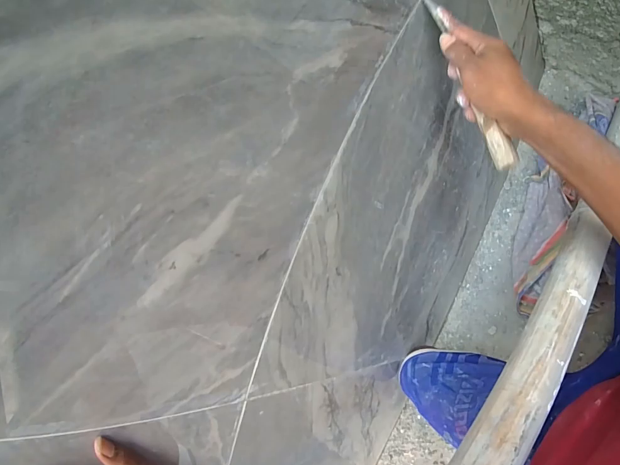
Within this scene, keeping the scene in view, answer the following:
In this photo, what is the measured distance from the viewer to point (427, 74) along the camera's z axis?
16.60 inches

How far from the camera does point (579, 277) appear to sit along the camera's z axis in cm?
34.5

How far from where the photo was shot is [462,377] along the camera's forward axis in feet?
2.054

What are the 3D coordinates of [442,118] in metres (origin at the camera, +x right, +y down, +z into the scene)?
(0.173, -0.159, 0.488)

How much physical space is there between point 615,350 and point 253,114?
0.579 m

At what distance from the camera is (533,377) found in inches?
11.15

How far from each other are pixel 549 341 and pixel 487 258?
0.567 metres

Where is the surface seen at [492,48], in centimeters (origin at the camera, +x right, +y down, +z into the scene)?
(15.8, -17.9, 30.5)

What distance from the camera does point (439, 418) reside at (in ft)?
2.073

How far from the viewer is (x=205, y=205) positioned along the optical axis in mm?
280

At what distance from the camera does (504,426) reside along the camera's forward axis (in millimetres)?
262

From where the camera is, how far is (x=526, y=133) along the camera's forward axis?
30.2 centimetres

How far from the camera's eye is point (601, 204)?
0.272 meters

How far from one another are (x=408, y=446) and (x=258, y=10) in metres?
1.006

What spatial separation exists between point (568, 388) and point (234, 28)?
2.024 feet

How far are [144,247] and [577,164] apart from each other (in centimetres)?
35.4

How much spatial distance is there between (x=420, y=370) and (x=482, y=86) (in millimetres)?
553

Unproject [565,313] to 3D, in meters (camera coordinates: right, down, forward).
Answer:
(0.253, 0.081, 0.318)
